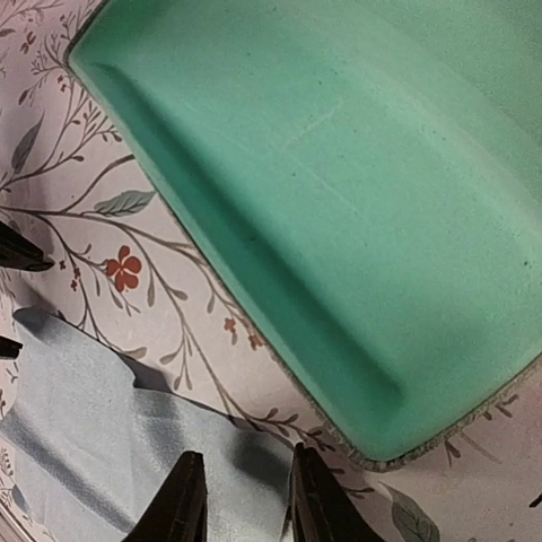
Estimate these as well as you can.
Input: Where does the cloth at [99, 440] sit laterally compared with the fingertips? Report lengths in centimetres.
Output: 5.6 cm to the left.
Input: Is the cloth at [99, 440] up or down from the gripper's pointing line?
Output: Down.
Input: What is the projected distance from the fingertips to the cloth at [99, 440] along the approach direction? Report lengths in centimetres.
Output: 2.7 cm.
